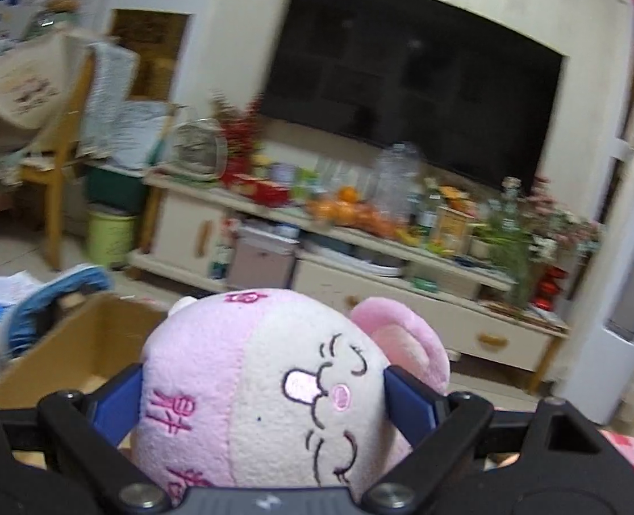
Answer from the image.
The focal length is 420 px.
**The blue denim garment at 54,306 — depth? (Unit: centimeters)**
47.5 cm.

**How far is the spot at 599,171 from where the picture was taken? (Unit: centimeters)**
155.3 cm.

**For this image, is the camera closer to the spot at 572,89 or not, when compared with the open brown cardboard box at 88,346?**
Nope.

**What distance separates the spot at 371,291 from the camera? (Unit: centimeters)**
145.0 cm.

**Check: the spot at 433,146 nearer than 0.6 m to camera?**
Nope.

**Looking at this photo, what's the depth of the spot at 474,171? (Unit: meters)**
1.574 m.

